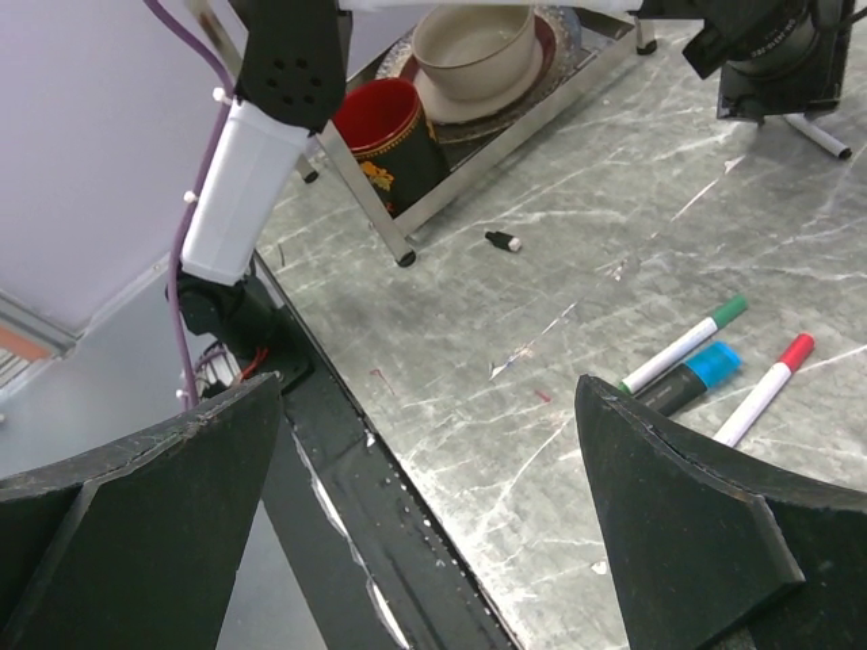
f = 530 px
**Question:** The blue cap — how wide is it in reality?
**Answer:** Roughly 3.2 centimeters

